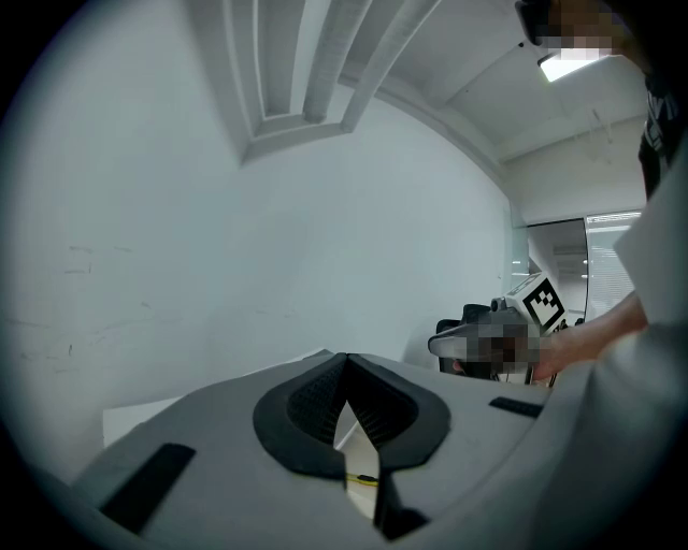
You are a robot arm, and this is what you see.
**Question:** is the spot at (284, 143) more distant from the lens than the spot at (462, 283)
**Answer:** no

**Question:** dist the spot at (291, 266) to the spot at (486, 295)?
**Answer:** 64.5 inches

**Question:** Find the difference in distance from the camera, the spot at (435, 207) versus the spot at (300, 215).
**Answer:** 10.0 inches

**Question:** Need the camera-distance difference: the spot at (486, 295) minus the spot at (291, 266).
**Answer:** 18.2 inches

